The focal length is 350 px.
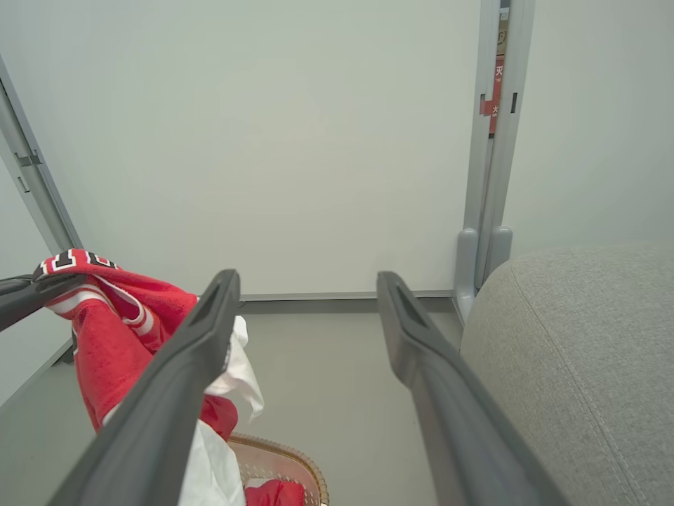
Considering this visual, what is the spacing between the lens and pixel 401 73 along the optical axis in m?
0.634

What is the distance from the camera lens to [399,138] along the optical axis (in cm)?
68.8

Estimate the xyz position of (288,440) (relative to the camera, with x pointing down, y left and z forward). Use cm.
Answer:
(33.5, 8.7, 60.7)

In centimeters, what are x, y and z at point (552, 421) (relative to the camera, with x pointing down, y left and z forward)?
(13.7, -17.4, 29.5)

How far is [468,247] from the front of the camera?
773 millimetres

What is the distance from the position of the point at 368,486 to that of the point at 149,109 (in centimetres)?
80.5

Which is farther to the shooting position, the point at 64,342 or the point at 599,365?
the point at 64,342

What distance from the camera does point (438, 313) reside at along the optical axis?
2.874ft

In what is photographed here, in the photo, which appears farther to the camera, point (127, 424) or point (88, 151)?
point (88, 151)

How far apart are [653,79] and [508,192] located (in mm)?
284

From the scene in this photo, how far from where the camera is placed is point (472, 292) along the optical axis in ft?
2.636

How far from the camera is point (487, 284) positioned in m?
0.489

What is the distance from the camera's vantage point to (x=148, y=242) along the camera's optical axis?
82.4 cm

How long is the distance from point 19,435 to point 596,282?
1027 mm

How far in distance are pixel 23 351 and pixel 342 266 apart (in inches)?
28.28

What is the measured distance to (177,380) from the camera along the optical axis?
6.8 centimetres

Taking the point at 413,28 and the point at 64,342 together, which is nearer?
the point at 413,28

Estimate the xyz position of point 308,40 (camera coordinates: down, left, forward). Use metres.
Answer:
(-0.382, 0.051, 0.612)

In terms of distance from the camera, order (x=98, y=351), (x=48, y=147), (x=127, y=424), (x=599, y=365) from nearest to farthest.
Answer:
(x=127, y=424)
(x=98, y=351)
(x=599, y=365)
(x=48, y=147)

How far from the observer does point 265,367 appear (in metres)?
0.761

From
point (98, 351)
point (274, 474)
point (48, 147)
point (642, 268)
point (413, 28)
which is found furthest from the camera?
point (48, 147)

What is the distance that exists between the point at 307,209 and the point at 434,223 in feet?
0.900
